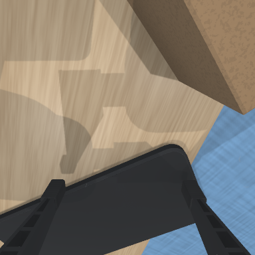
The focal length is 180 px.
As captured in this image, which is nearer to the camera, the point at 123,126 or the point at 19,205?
the point at 123,126

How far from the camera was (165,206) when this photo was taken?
0.133 m

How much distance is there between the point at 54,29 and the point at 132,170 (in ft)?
0.303

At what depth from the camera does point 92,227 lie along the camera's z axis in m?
0.138

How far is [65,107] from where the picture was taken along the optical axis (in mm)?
104

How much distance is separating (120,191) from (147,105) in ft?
0.208

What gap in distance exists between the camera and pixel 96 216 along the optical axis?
5.21 inches

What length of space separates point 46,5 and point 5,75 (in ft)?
0.140

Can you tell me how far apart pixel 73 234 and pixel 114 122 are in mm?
100

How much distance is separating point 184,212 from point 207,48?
0.423 feet

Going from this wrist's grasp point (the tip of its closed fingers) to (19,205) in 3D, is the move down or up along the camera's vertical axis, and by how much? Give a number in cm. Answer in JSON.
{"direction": "down", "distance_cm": 2.2}

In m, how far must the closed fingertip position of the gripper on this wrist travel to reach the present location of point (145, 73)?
0.071

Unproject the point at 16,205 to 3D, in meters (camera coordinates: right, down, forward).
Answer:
(-0.086, 0.060, 0.134)

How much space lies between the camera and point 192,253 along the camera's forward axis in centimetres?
17.5

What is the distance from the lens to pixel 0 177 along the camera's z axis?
12.2cm

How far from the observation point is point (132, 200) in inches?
5.03

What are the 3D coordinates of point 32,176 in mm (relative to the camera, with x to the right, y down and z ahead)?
(-67, 35, 124)

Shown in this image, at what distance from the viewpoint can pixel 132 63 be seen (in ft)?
0.317

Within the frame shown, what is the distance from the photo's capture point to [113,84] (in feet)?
0.330

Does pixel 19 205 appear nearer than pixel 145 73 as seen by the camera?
No

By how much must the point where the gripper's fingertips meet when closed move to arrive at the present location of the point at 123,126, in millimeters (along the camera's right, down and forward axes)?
(0, -38, -2)

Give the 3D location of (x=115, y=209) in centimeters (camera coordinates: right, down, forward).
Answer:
(-0.9, 6.1, 13.1)

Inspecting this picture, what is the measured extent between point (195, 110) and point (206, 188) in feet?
0.224
